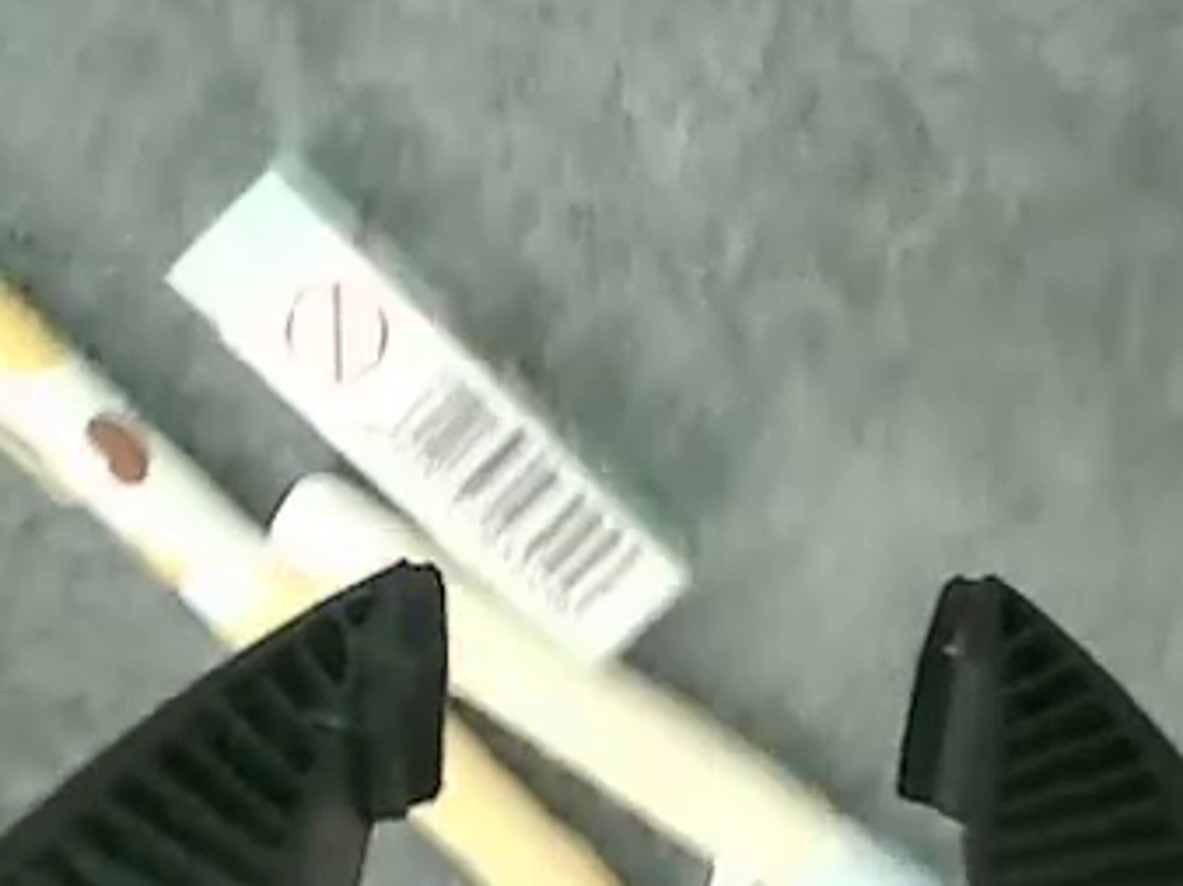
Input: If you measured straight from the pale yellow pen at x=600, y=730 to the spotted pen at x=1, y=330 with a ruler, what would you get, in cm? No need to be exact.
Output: around 8 cm
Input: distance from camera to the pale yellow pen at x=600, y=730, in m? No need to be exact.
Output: around 0.18 m
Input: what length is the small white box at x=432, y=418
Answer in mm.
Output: around 64 mm
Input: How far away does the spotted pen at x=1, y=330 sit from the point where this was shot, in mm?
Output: around 165 mm
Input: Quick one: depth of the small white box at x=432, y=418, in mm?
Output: around 168 mm
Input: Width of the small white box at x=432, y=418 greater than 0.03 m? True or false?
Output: false
